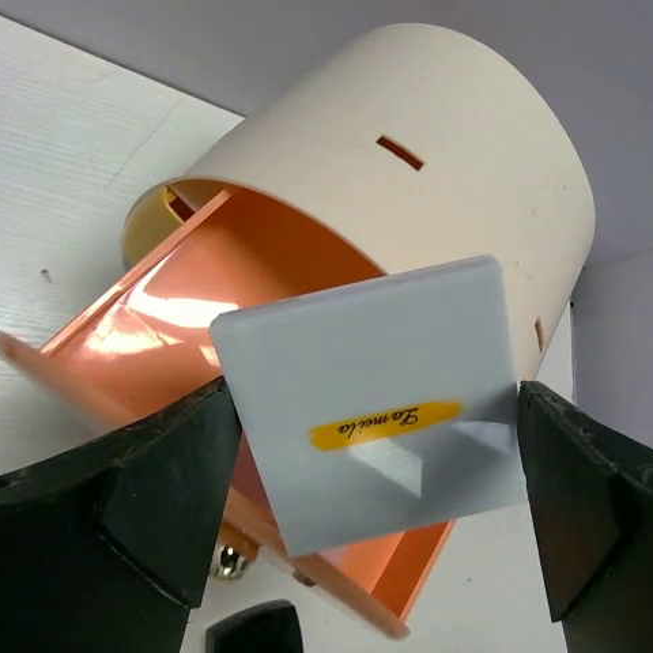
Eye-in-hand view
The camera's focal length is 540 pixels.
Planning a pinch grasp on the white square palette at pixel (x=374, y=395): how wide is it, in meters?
approx. 0.072 m
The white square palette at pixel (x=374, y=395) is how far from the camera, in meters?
approx. 0.139 m
